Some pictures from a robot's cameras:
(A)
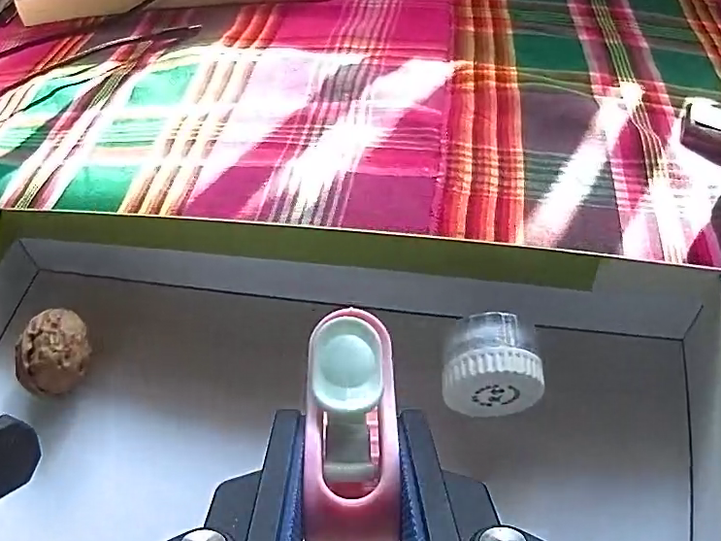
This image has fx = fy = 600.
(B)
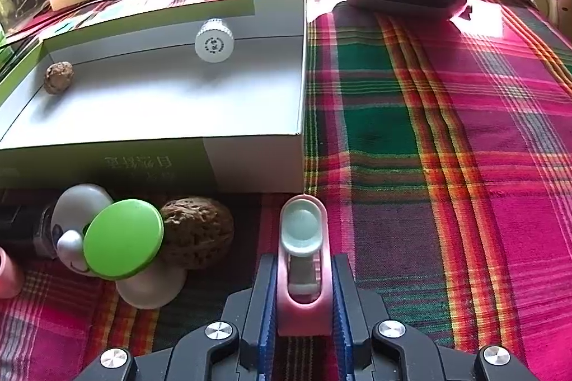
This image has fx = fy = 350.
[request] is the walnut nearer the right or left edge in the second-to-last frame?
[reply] left
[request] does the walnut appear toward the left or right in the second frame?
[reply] left
